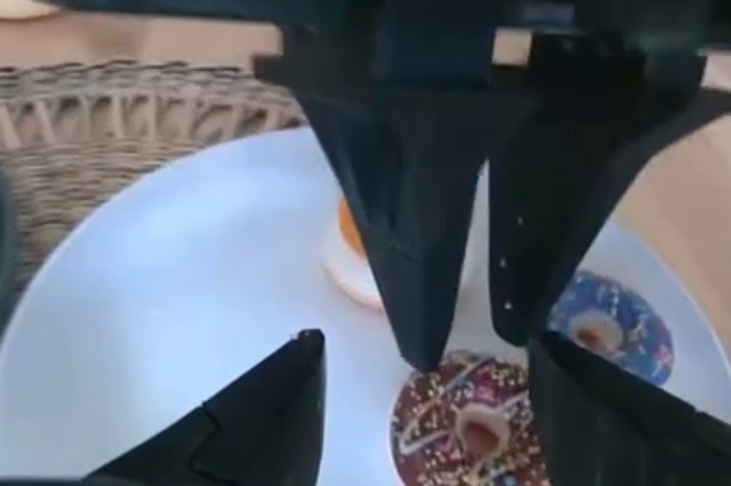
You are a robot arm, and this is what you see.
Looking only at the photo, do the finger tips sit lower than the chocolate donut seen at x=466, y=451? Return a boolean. False
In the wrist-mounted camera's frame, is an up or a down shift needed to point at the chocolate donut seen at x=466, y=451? Down
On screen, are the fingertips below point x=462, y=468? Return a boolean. False
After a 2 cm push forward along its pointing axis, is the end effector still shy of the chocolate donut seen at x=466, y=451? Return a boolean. True
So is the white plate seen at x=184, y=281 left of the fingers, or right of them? Left
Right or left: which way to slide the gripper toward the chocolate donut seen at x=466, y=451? Right
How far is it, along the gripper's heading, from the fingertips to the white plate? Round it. 8 cm
